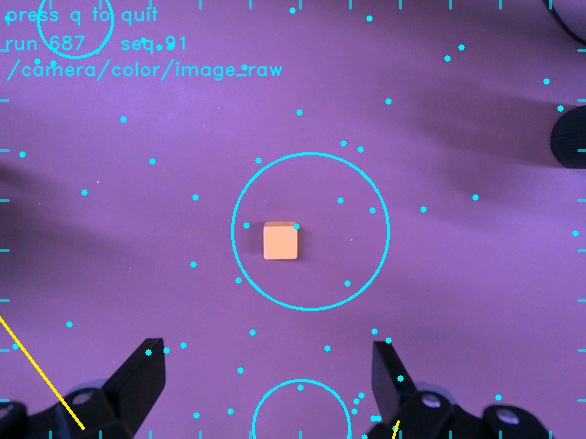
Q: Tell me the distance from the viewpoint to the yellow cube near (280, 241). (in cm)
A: 52.1 centimeters.
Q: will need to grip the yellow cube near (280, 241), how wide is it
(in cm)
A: 5.2 centimeters.
